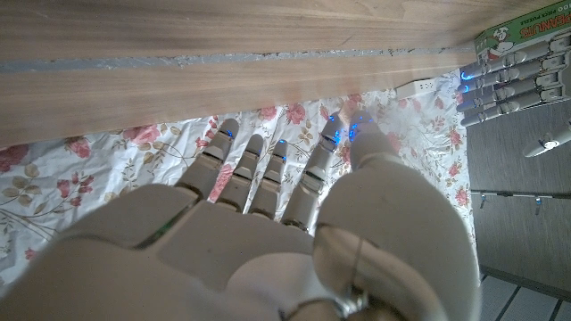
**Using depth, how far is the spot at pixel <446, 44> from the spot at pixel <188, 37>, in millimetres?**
472 millimetres.

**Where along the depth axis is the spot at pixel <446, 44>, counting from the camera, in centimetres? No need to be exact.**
39 centimetres.

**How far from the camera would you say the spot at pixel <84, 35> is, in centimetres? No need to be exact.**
15 centimetres.

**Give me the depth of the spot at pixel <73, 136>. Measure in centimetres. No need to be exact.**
36 centimetres.

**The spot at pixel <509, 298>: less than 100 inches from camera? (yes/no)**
Yes.

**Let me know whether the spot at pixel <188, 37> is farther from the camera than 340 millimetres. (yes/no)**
No.

